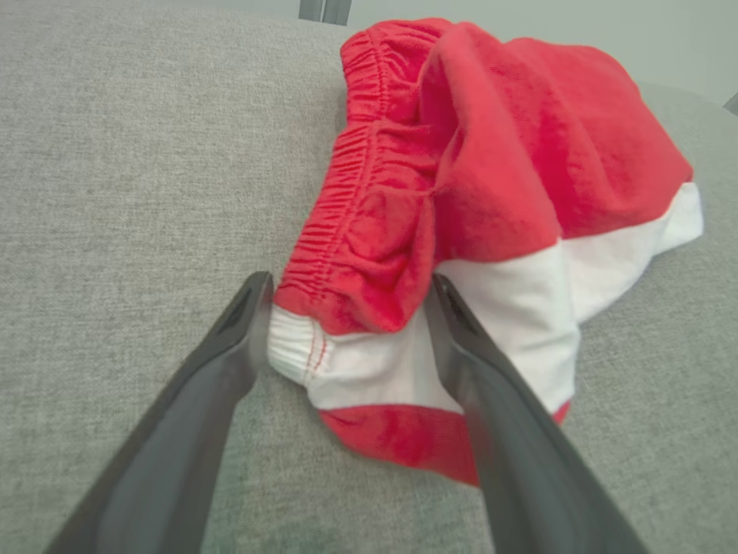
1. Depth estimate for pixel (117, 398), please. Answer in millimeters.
It's 95 millimeters away.
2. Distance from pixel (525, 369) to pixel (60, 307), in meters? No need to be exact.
The distance is about 0.13 meters.
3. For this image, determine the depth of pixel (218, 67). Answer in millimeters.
I'd say 191 millimeters.
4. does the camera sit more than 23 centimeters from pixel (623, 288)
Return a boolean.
false
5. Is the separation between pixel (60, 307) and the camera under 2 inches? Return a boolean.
false
